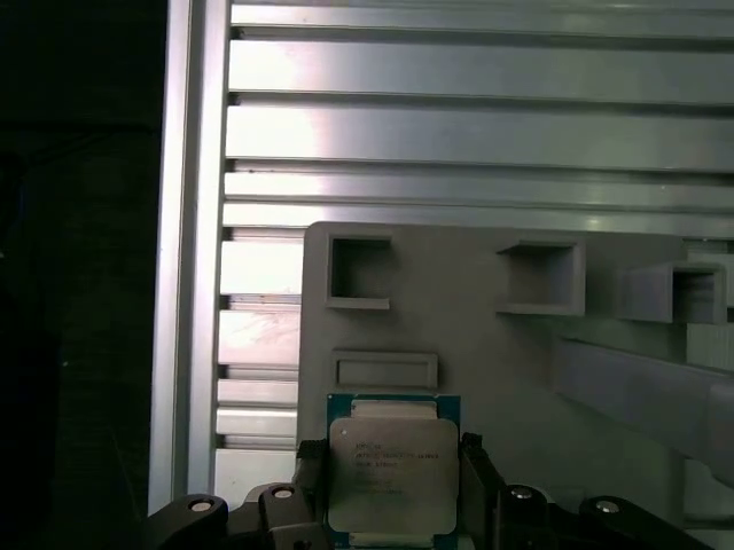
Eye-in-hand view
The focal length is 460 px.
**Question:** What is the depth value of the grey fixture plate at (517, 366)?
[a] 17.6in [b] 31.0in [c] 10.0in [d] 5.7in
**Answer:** c

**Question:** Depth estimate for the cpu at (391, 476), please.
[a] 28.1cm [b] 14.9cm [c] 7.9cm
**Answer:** b

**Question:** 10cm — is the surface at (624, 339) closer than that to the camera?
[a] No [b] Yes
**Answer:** a

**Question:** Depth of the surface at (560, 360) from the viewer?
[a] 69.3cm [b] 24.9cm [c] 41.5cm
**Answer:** b

